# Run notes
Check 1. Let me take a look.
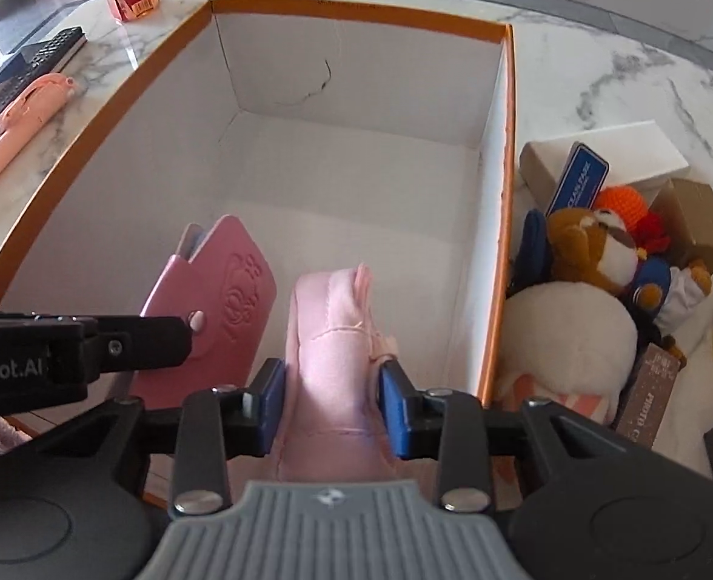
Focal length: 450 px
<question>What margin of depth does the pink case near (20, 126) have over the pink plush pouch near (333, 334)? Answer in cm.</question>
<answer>About 21.9 cm further away.</answer>
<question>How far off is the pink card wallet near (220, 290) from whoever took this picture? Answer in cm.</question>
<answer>Somewhere near 18.9 cm.</answer>
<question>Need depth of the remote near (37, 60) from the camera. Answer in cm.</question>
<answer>It's about 42.0 cm away.</answer>
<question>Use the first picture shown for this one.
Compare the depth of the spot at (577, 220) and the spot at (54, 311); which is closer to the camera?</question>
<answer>The spot at (54, 311), by the look of it.</answer>
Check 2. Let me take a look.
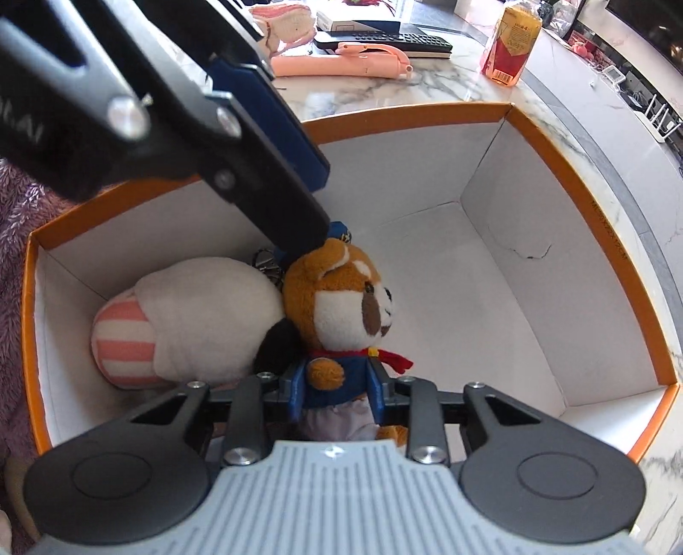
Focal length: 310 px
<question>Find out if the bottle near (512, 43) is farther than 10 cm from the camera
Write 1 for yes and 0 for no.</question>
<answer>1</answer>
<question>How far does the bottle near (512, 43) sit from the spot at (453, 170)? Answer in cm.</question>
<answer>Looks like 35.1 cm.</answer>
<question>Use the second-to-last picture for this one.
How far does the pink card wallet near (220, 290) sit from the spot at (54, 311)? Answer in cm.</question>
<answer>Looks like 10.4 cm.</answer>
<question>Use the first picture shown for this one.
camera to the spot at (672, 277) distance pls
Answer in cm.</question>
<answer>Around 23.8 cm.</answer>
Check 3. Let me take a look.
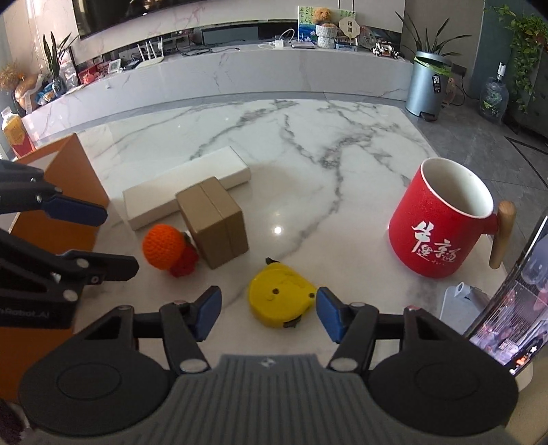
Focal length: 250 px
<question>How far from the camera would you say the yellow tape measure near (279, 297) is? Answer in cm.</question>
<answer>I'd estimate 20.6 cm.</answer>
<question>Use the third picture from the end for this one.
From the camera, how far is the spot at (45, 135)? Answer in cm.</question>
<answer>It's 38.1 cm away.</answer>
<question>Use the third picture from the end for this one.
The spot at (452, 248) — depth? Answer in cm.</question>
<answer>It's roughly 29.9 cm from the lens.</answer>
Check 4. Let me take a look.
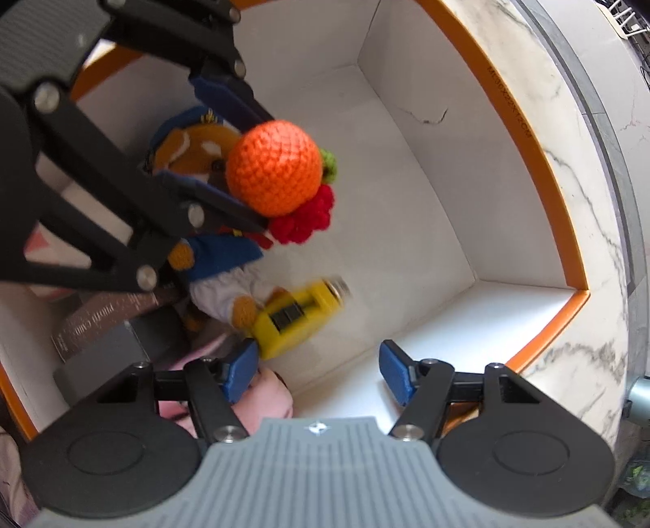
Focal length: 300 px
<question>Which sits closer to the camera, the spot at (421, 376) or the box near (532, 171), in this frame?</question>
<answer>The spot at (421, 376) is in front.</answer>
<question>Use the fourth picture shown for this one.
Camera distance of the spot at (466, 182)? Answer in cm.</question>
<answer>Somewhere near 19.4 cm.</answer>
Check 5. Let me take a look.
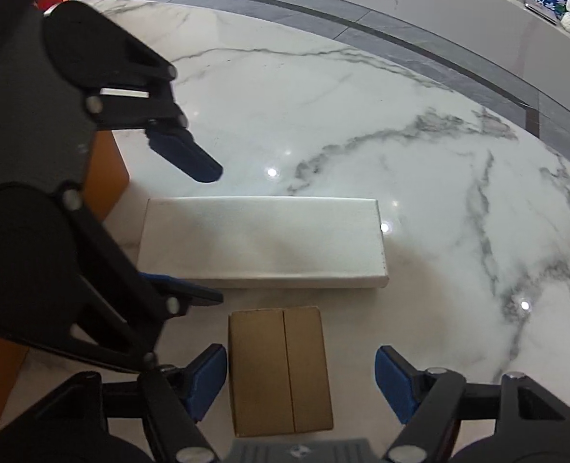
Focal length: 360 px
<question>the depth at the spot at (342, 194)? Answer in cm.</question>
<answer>It's 27.9 cm away.</answer>
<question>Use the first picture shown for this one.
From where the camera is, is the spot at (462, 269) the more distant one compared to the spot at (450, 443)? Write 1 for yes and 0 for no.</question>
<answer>1</answer>
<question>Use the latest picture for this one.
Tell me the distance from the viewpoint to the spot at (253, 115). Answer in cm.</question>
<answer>Estimated at 32.2 cm.</answer>
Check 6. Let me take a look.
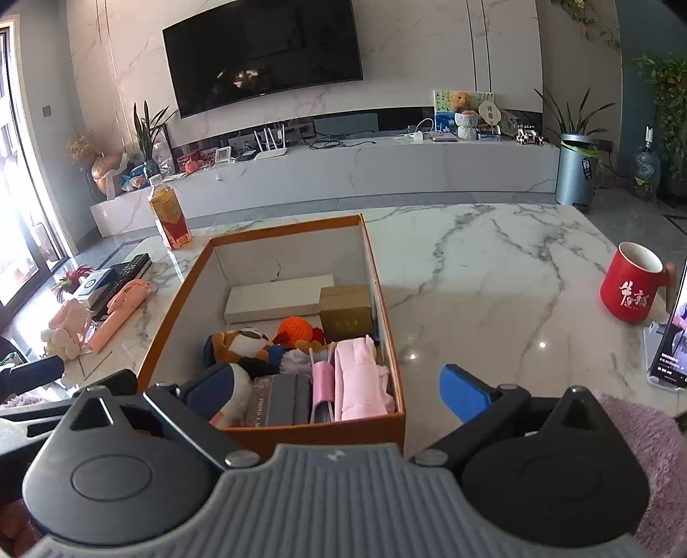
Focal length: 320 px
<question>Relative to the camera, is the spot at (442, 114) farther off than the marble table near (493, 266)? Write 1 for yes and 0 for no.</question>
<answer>1</answer>
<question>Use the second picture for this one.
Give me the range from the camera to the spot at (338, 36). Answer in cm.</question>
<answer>About 34.8 cm.</answer>
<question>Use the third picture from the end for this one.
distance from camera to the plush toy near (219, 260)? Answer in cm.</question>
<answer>The depth is 17.1 cm.</answer>
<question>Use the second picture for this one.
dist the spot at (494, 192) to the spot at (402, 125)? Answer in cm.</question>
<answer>That's roughly 10.8 cm.</answer>
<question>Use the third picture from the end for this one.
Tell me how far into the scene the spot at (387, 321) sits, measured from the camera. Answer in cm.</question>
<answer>Roughly 24.1 cm from the viewpoint.</answer>
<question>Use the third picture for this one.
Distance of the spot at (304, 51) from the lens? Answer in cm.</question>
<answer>Around 130.6 cm.</answer>
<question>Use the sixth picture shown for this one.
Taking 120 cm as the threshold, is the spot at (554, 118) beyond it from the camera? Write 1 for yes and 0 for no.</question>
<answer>1</answer>
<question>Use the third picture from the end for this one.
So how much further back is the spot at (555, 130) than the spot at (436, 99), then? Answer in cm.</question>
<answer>About 9.5 cm.</answer>
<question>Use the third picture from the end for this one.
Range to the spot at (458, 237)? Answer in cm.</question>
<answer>Looks like 24.1 cm.</answer>
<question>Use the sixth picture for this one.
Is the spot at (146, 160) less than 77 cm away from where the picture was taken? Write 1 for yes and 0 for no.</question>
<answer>0</answer>
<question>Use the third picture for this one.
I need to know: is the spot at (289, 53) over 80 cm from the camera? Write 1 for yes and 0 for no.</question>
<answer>1</answer>
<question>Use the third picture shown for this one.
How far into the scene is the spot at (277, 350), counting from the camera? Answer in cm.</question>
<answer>The depth is 19.7 cm.</answer>
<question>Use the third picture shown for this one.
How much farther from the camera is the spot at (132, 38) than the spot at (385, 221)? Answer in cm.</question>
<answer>Around 103.8 cm, I think.</answer>
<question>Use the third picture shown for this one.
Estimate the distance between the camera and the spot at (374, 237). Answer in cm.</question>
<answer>26.5 cm, roughly.</answer>
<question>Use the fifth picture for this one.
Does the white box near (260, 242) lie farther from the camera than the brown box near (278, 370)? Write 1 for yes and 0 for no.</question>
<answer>1</answer>
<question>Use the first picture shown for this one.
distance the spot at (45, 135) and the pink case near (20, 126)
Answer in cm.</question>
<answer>Somewhere around 3.2 cm.</answer>
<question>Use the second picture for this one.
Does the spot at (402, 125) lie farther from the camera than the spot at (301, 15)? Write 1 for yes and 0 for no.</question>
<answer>0</answer>
